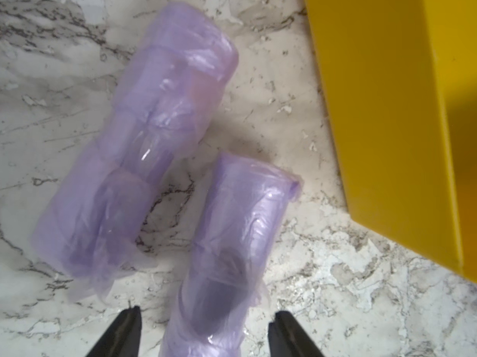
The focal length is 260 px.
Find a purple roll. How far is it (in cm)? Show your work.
Position in the image: (251, 194)
Opposite edges: (189, 268), (256, 291)
Apparent size = √((256 − 189)² + (291 − 268)²) = 71 px
True size ≈ 3.0 cm
Distance = focal length × true size / apparent size = 260 × 3.0 / 71 = 11.0 cm
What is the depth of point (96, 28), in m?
0.120
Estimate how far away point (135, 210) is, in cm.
10.3
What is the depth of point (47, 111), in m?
0.122
